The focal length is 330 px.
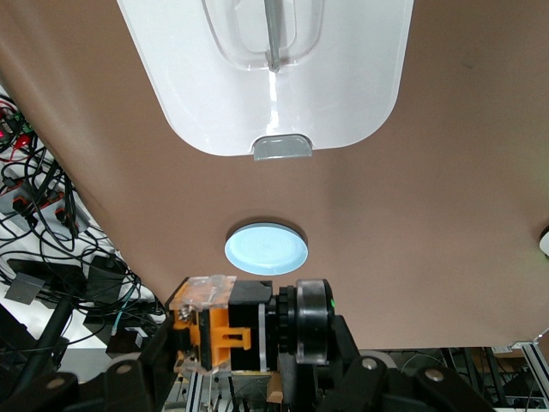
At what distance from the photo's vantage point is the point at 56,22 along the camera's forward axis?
1.381ft

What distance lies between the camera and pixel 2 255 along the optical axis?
0.83 m

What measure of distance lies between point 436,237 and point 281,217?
0.34 m

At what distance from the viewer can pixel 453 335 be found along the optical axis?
1.09 meters

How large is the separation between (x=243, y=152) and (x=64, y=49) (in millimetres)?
301

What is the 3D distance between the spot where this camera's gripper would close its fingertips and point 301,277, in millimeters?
702

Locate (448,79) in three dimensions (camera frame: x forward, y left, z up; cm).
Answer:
(46.3, -24.2, 18.0)

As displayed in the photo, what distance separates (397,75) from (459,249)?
0.58m

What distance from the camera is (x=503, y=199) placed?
2.072ft

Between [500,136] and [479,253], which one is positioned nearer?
[500,136]

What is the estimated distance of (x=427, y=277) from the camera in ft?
2.74

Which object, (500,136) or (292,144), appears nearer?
(292,144)

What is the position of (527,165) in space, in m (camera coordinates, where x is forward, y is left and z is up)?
(0.570, -0.435, 0.073)

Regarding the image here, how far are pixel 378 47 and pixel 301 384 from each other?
27.0cm

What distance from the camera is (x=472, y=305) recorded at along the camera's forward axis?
93.5cm

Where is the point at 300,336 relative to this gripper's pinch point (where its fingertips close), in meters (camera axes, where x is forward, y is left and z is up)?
(-0.030, -0.021, 0.007)

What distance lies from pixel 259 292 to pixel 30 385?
0.08 metres

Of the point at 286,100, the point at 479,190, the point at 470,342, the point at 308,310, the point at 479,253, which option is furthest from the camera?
the point at 470,342

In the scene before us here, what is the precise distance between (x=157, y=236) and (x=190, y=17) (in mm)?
552

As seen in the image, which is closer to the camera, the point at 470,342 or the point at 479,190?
the point at 479,190

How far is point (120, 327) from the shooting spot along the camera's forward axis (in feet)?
3.34

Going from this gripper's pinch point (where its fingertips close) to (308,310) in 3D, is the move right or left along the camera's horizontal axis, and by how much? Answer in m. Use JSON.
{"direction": "right", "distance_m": 0.024}

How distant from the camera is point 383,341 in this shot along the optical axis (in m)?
1.14

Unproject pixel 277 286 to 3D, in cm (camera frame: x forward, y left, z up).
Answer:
(88.7, -0.3, -21.0)

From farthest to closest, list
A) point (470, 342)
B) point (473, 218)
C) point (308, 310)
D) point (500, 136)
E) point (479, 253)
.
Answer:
1. point (470, 342)
2. point (479, 253)
3. point (473, 218)
4. point (500, 136)
5. point (308, 310)

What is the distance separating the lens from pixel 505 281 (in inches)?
33.20

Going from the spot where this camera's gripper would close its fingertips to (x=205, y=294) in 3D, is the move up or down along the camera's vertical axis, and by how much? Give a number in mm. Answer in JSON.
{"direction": "up", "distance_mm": 23}
